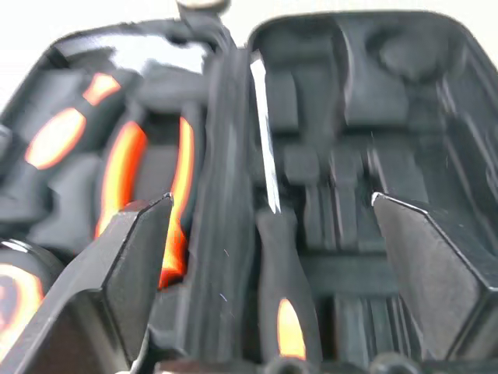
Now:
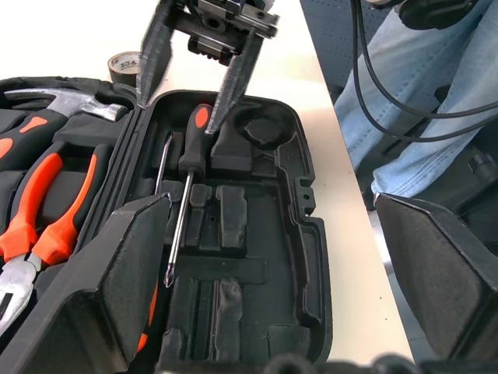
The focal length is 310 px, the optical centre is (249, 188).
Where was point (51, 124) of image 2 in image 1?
[121, 84]
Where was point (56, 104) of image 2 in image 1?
[124, 58]
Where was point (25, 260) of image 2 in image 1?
hidden
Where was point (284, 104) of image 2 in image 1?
[437, 15]
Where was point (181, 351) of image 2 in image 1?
out of view
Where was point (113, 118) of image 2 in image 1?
[199, 70]
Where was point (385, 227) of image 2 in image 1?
on the gripper
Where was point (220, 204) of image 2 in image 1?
[379, 178]
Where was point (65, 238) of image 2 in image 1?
[171, 247]
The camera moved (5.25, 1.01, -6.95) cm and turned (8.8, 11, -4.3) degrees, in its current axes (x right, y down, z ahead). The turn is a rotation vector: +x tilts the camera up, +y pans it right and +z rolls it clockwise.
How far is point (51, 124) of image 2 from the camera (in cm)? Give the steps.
Same point in image 1: (121, 84)
Lens distortion: small
With the camera's turn undone = (121, 84) rotated by (-8.8, -11, 4.3) degrees = (59, 115)
Parallax in y = 115 − 124 = -9 px, too small to triangulate
Depth by eye ≈ 25.1 cm
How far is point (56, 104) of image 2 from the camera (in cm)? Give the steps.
Same point in image 1: (124, 58)
Lens distortion: small
With the camera's turn undone = (124, 58) rotated by (-8.8, -11, 4.3) degrees = (67, 90)
Parallax in y = 90 − 104 = -14 px
Pixels from centre = 90 − 188 = -98 px
Depth = (focal length × move down − pixels from centre × move ahead) / parallax = (310 × 1.01 − (-98) × (-6.95)) / (-14) = (313.1 − 681.1) / (-14) = -368 / (-14) = 26.3 cm
